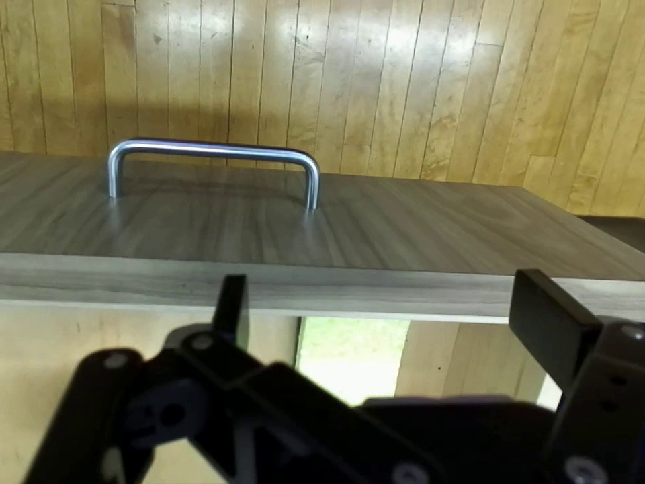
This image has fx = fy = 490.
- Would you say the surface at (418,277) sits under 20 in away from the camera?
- Yes
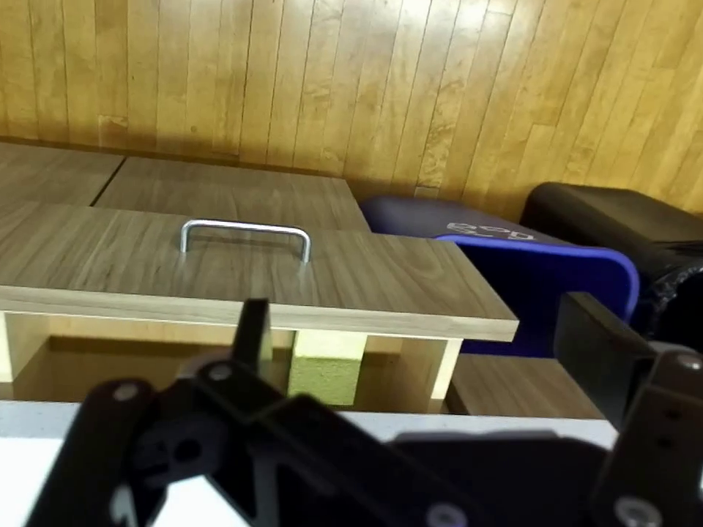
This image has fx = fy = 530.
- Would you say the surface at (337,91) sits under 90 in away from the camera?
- Yes
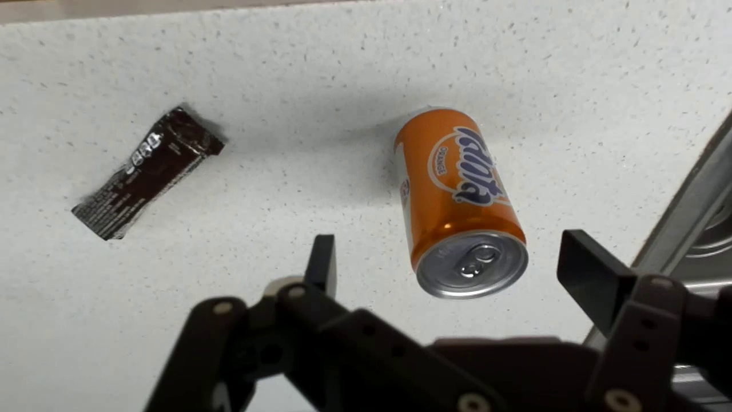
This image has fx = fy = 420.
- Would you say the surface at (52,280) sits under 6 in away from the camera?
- No
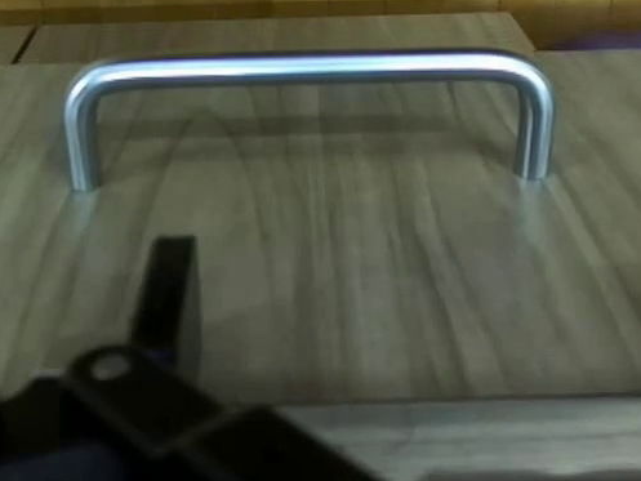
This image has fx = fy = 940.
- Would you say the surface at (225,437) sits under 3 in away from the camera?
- No
